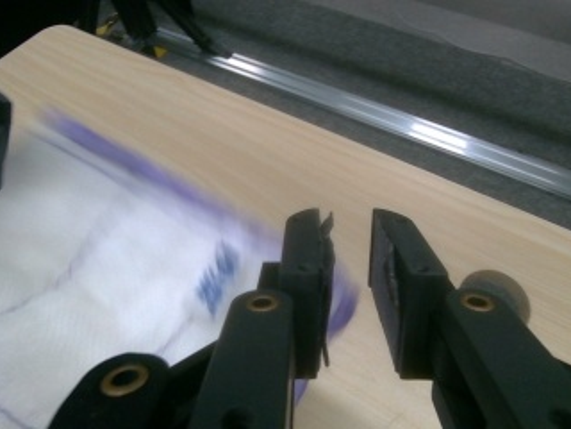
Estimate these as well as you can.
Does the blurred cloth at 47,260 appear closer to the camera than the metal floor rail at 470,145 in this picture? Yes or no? yes
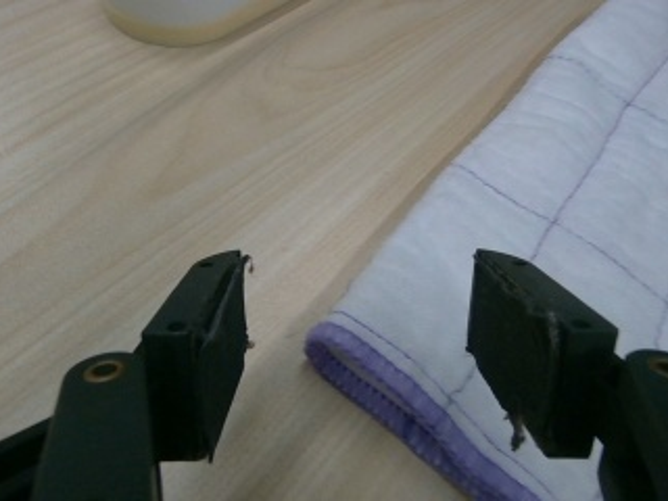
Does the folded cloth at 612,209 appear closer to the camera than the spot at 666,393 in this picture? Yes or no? no
